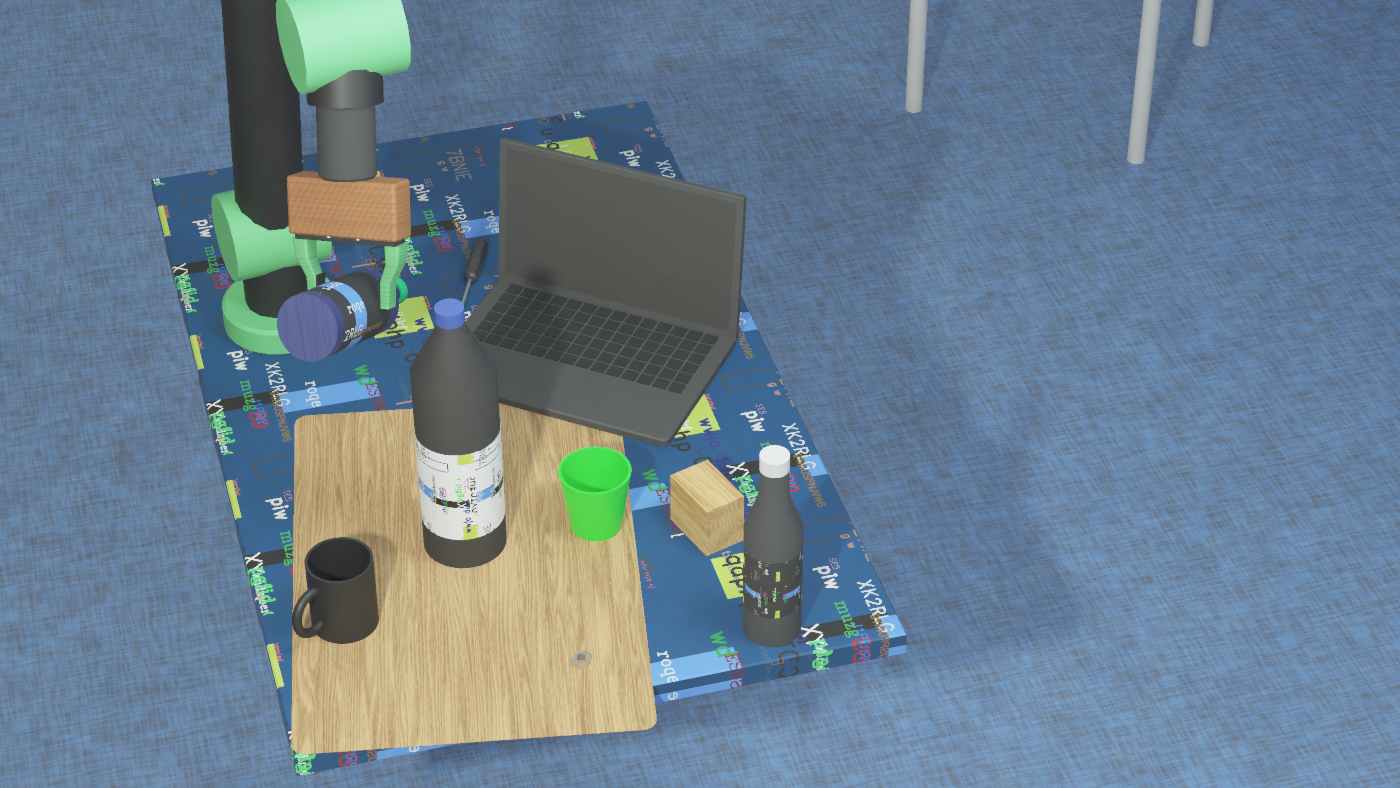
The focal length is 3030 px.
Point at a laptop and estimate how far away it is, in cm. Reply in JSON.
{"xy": [610, 291], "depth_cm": 350.6}
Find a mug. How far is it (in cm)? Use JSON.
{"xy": [339, 592], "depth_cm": 305.3}
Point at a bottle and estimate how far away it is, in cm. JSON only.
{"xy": [458, 443], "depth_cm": 307.9}
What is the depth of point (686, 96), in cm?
503.1
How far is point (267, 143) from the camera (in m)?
3.28
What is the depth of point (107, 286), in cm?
462.9
